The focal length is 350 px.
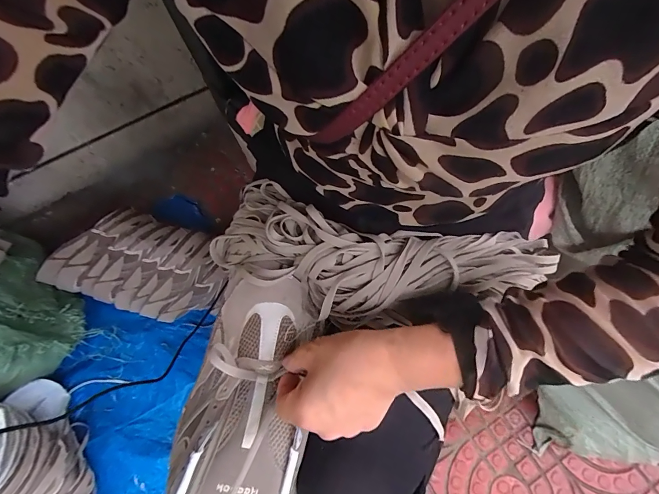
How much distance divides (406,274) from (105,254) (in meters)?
0.73

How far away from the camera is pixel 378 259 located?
30.8 cm

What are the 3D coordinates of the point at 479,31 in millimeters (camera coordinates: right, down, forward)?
(64, -92, 152)

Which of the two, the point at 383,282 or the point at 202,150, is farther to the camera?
the point at 202,150

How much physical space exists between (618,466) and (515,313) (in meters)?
0.79

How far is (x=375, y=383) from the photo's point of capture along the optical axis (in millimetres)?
252

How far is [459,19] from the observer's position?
147 millimetres

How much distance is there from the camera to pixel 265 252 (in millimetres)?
364

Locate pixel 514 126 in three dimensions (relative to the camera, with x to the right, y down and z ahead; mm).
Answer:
(85, -55, 163)

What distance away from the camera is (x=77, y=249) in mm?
786

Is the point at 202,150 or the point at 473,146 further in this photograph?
the point at 202,150

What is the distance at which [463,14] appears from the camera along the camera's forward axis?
145mm

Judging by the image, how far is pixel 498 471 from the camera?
0.72 m

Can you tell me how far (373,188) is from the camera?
0.915 feet

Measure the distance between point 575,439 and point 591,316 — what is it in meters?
0.65

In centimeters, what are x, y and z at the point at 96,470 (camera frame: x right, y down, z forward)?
(-48.5, 46.7, 74.0)

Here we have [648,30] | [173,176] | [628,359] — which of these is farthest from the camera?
[173,176]

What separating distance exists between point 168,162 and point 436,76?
38.02 inches

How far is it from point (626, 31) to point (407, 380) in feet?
0.71

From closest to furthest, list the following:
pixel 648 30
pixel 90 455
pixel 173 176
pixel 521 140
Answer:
pixel 648 30 < pixel 521 140 < pixel 90 455 < pixel 173 176

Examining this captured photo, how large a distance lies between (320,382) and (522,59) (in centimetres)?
22.6

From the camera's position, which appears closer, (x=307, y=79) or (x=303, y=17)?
(x=303, y=17)

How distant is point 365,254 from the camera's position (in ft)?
1.02
